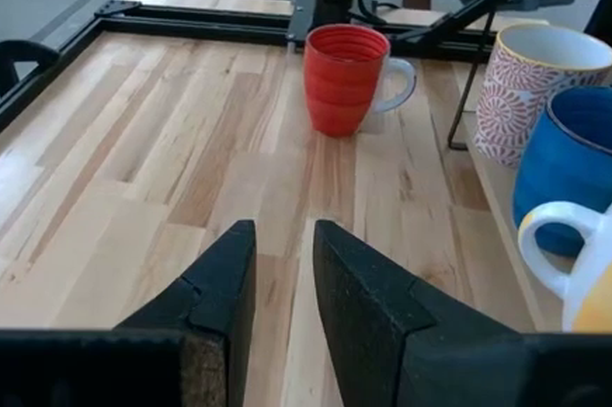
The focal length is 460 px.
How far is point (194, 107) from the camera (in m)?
0.57
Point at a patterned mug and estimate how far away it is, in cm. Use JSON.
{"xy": [534, 51], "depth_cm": 38.5}
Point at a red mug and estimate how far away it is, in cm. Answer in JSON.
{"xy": [337, 114], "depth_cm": 48.7}
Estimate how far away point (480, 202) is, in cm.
44.2
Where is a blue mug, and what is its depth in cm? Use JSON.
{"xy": [580, 171], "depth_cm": 29.0}
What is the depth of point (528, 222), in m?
0.27
